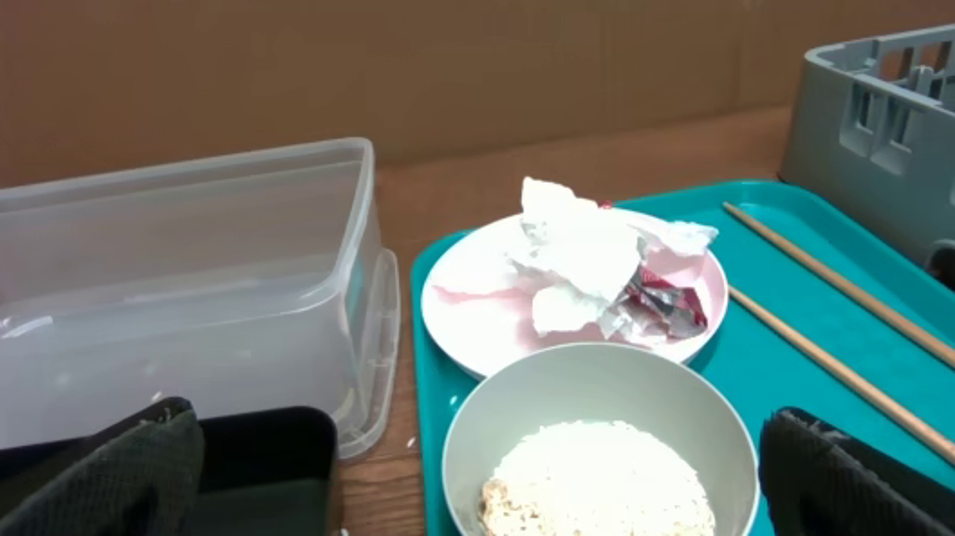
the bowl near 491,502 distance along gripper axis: 9.9 cm
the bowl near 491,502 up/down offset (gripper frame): down by 14.2 cm
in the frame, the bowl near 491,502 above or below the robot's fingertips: below
